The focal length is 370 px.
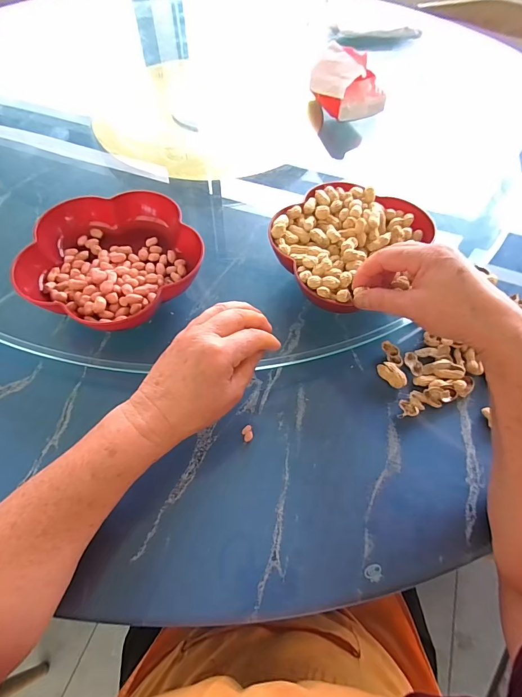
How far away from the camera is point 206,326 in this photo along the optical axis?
0.980 ft

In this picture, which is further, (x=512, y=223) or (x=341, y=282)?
(x=512, y=223)

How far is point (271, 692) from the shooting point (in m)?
0.258

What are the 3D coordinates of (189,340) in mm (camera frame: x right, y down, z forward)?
(-55, -6, 287)

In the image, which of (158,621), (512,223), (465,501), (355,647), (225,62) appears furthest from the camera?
(225,62)

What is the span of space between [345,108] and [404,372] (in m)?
0.437

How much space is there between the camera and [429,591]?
94.1 centimetres

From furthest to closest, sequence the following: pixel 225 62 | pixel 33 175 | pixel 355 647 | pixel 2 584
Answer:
pixel 225 62, pixel 33 175, pixel 355 647, pixel 2 584

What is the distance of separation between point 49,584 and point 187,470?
0.409 feet

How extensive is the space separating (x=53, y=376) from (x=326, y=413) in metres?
0.292

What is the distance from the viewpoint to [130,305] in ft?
1.181

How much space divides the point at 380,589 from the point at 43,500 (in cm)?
26.2

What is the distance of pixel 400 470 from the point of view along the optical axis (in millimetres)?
345

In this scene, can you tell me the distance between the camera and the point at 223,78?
1.875m

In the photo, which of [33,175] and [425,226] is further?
[33,175]

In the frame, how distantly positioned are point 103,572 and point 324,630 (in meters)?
0.268

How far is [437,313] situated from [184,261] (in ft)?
0.856

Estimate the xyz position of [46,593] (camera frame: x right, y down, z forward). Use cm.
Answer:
(-14.5, 16.6, 25.1)

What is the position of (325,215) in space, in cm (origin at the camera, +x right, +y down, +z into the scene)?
(7.2, -14.7, 41.1)

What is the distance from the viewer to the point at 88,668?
876mm

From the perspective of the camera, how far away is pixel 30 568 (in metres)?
0.243

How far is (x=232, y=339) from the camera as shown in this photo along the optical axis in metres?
0.293

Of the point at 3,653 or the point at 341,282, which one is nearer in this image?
the point at 3,653
